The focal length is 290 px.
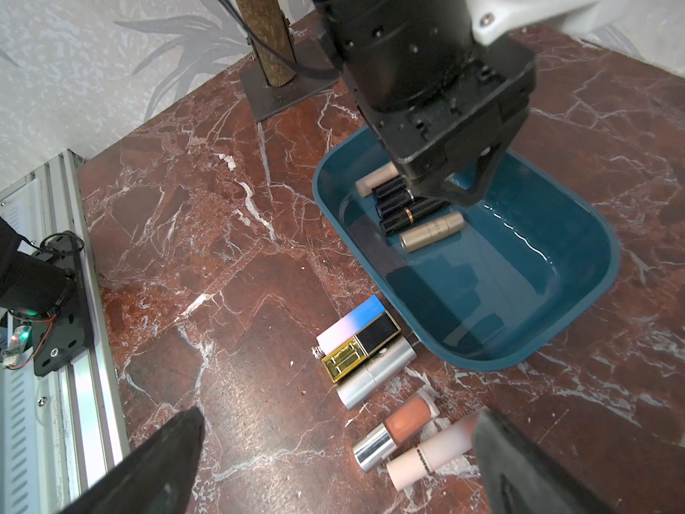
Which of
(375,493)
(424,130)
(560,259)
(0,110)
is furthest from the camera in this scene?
(0,110)

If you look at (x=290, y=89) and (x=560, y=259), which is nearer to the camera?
(x=560, y=259)

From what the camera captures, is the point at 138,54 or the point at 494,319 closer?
the point at 494,319

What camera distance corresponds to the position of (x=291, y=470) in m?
0.250

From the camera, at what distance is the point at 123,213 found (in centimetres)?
43.5

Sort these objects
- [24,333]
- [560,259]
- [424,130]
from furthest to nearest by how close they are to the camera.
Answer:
[24,333]
[560,259]
[424,130]

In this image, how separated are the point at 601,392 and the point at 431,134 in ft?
0.807

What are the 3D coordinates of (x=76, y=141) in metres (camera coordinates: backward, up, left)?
(-0.547, 0.208, 0.517)

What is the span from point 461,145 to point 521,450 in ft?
0.370

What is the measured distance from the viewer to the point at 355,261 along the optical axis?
322mm

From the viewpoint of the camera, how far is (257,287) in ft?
1.095

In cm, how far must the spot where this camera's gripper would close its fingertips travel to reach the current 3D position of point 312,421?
19.3

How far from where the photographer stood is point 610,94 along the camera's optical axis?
34.8 cm

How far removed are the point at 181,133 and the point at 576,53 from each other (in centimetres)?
59.4

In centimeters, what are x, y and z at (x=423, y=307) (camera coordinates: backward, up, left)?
(-28.4, -4.6, -7.8)

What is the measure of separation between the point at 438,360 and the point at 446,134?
19.9cm

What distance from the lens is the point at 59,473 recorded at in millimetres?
285

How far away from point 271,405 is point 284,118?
380mm

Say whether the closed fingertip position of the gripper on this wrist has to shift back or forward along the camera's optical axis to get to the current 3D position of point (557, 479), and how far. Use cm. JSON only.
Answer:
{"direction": "back", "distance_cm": 3.0}

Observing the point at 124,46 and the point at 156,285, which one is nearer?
the point at 156,285

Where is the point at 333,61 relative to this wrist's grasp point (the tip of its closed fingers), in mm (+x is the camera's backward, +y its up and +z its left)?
(-41, 137, 3)

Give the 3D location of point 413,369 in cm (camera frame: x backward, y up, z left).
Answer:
(-26.5, -9.6, -6.4)

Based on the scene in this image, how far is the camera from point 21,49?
438 millimetres

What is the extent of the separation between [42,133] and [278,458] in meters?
0.669

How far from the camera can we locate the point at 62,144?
0.539m

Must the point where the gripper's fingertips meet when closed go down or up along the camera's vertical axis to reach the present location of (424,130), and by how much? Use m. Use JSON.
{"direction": "up", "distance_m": 0.105}

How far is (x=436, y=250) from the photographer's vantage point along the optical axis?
0.306 metres
